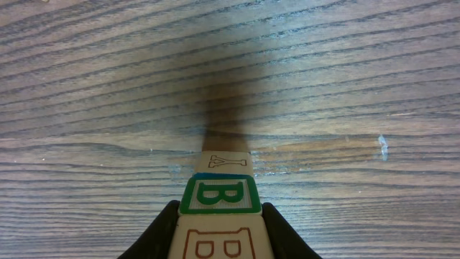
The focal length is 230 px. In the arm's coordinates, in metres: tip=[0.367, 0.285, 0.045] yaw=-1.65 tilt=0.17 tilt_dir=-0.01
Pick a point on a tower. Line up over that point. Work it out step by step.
Tower: pixel (218, 196)
Spot straight below the gripper: (229, 164)
Error right in the picture ≈ -0.003 m
Error up in the picture ≈ 0.009 m, ignoring height (the point only appears below the landing spot because of the viewpoint)
Picture right, in the arm's axes = (cos(yaw), sin(yaw)) = (cos(-1.65), sin(-1.65)) = (-0.079, -0.997)
Picture up, in the arm's axes = (-sin(yaw), cos(yaw)) = (0.997, -0.079)
Move = error right × picture right + error up × picture up = -0.003 × (-0.079, -0.997) + 0.009 × (0.997, -0.079) = (0.009, 0.002) m
New position = tip + move = (0.367, 0.285) + (0.009, 0.002) = (0.376, 0.287) m
Length of the move = √(0.009² + 0.002²) = 0.009 m
Lined up to begin with (within 0.02 m)? 0.009 < 0.02, so yes
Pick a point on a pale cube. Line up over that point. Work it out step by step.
Pale cube: pixel (223, 243)
Spot straight below the gripper: (229, 164)
Error right in the picture ≈ 0.000 m
Error up in the picture ≈ 0.006 m, ignoring height (the point only appears below the landing spot because of the viewpoint)
Picture right, in the arm's axes = (cos(yaw), sin(yaw)) = (cos(-1.65), sin(-1.65)) = (-0.079, -0.997)
Picture up, in the arm's axes = (-sin(yaw), cos(yaw)) = (0.997, -0.079)
Move = error right × picture right + error up × picture up = 0.000 × (-0.079, -0.997) + 0.006 × (0.997, -0.079) = (0.006, 0.000) m
New position = tip + move = (0.367, 0.285) + (0.006, 0.000) = (0.373, 0.285) m
Length of the move = √(0.006² + 0.000²) = 0.006 m
Lined up to begin with (within 0.02 m)? 0.006 < 0.02, so yes
